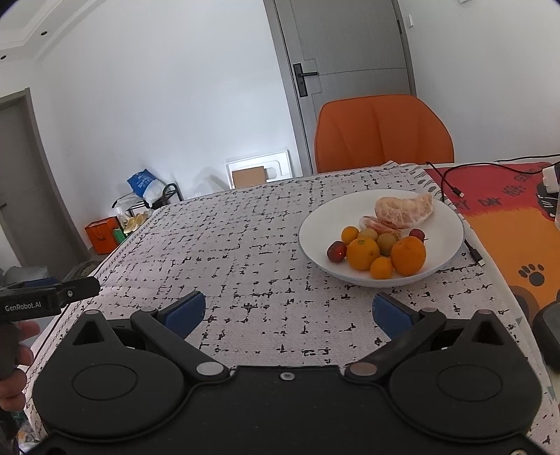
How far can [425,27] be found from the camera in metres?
0.957

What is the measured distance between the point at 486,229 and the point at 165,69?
2029 millimetres

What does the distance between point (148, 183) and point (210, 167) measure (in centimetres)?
52.2

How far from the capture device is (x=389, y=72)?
1393 mm

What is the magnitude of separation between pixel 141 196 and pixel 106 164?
1.939ft

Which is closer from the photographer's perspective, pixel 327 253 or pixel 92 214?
pixel 327 253

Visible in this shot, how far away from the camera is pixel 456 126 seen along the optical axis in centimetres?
104.7

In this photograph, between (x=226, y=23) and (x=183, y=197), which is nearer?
(x=226, y=23)

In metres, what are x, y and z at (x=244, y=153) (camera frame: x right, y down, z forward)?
(-0.312, -0.554, 1.790)

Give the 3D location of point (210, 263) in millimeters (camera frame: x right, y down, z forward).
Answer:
(-114, 47, 371)

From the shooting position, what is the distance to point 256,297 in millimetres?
292

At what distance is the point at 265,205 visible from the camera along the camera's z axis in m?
0.499

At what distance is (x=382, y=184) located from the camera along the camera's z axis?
474 millimetres

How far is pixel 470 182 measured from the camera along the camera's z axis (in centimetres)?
43.2

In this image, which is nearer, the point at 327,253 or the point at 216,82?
the point at 327,253

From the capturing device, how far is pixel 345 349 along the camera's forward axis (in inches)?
8.23

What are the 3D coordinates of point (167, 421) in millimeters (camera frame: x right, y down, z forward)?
(-24, 37, 37)

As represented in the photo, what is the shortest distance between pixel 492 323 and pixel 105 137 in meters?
2.489

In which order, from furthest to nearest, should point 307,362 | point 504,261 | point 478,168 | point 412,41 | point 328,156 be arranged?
point 412,41
point 328,156
point 478,168
point 504,261
point 307,362

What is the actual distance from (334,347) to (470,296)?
15.0 centimetres

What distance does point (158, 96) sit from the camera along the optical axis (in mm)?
1583

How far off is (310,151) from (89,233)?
88.84 inches

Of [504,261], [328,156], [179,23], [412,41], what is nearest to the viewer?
[504,261]
